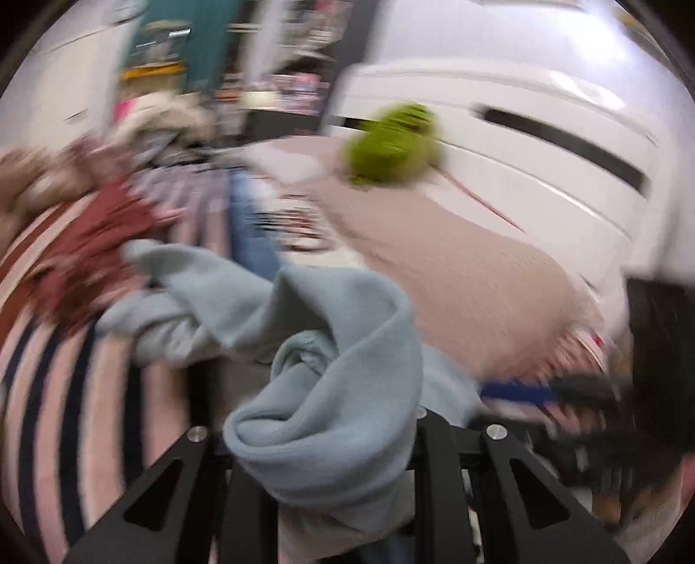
Check if the spot at <458, 309> is closer to camera than the spot at <390, 253>. yep
Quick one: depth of the spot at <292, 152>? 89.3 cm
Find the distance between the spot at <318, 118> and the camera. 126.5 cm
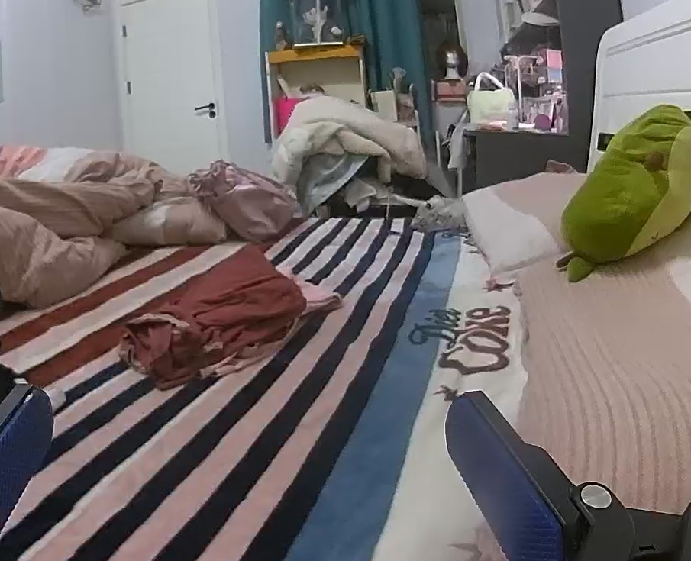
Check if the spot at <572, 445> is closer to camera than the spot at <51, 292>. yep
Quick one: depth of the spot at <453, 108>? 303.2 cm
Find the distance between the spot at <95, 253> and the camera. 95.2 cm
